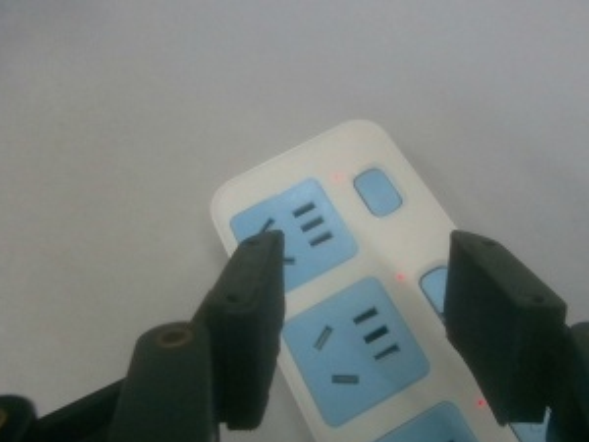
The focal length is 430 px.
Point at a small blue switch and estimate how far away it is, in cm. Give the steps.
Position in the image: (374, 187)
Edges: (364, 201), (391, 182)
Size in the image = √((391 - 364)² + (201 - 182)²) = 33 px
True size ≈ 1.2 cm
Depth = focal length × true size / size in the image = 430 × 1.2 / 33 = 15.6 cm
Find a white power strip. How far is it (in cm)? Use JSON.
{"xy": [391, 405], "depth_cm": 12.0}
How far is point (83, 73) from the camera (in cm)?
22.2
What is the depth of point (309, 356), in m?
0.127
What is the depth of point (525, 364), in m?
0.071
